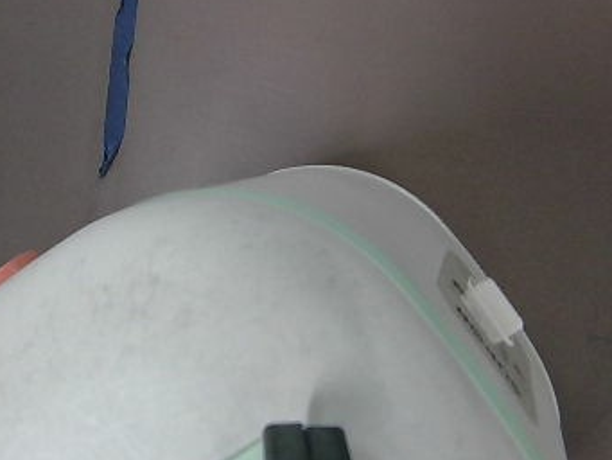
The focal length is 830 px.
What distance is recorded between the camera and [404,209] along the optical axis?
0.293m

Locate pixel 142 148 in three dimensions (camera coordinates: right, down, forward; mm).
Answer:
(-71, -36, 358)

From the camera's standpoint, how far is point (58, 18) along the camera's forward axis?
0.359 metres

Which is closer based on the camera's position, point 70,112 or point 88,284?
point 88,284

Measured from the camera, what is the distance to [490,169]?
1.060ft

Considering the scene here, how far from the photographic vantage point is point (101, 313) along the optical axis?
169 millimetres

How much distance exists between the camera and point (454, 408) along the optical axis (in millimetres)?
171

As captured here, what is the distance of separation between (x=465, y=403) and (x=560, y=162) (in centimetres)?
16.7

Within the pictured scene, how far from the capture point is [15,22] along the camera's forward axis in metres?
0.364

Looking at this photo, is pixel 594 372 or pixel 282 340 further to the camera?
pixel 594 372

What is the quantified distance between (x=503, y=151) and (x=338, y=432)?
0.190 m

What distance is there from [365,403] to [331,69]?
19.4 cm

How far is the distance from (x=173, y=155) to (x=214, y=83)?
0.036 m

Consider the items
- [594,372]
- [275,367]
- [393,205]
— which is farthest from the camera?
[594,372]

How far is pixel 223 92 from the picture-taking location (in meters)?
0.345

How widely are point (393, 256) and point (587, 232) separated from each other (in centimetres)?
14.6

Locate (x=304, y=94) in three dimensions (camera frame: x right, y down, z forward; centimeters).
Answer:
(-0.1, -5.5, 33.6)

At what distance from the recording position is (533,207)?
0.321m

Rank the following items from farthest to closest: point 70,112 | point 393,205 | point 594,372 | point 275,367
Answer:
point 70,112 → point 594,372 → point 393,205 → point 275,367

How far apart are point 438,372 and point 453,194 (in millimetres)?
164

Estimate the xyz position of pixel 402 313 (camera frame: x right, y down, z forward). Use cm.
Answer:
(2.0, 1.7, 17.5)

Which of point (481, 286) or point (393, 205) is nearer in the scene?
point (481, 286)

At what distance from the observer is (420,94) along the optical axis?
325mm
